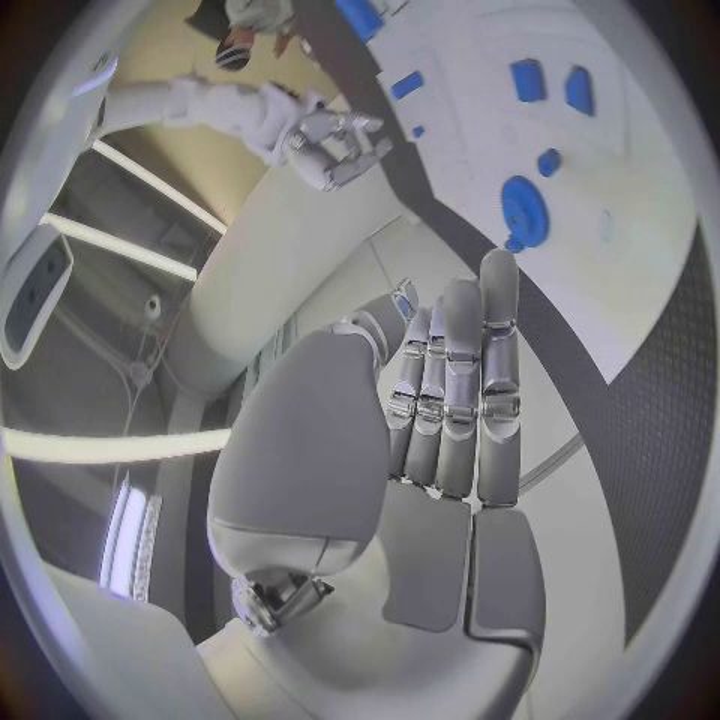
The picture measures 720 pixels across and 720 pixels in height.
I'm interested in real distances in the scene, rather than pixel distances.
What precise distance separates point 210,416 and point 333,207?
192.3 centimetres

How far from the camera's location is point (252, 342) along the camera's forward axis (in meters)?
1.66

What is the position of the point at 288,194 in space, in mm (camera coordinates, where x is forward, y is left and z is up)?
(1044, 458, 829)

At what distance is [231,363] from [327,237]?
128.8 centimetres

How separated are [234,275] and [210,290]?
23.1 cm

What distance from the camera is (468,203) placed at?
0.853 ft

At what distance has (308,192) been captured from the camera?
1.09 meters

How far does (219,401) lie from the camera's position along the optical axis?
6.054ft

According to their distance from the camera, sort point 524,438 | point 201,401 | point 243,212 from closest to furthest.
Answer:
point 524,438
point 243,212
point 201,401

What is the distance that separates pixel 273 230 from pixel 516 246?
1.40 metres

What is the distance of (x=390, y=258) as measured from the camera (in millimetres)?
1710

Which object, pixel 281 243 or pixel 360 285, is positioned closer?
pixel 281 243

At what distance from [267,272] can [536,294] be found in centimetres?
152.5

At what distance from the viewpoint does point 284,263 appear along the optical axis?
1335 millimetres

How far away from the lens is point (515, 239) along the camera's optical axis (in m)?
0.17

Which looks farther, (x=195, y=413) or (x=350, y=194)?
(x=195, y=413)

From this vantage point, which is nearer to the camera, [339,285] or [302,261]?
[302,261]

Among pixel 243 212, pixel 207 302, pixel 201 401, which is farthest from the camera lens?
pixel 201 401

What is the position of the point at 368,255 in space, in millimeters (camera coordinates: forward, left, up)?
(1915, -59, 843)

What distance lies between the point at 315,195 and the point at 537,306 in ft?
4.34

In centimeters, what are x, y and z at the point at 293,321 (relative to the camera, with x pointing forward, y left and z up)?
(225.2, 80.7, 36.3)

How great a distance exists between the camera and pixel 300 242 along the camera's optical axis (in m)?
1.28

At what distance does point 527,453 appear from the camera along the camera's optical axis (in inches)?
27.84
